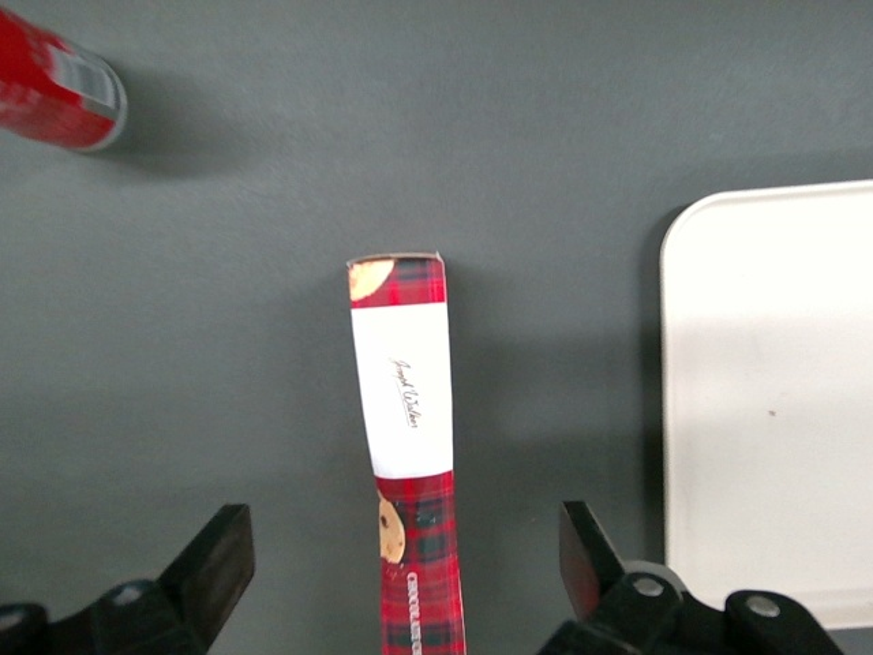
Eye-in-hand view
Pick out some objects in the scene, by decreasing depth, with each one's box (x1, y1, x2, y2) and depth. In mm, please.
1. white plastic tray: [662, 181, 873, 629], 299 mm
2. red soda can: [0, 8, 127, 150], 233 mm
3. red plaid cookie box: [352, 254, 467, 655], 229 mm

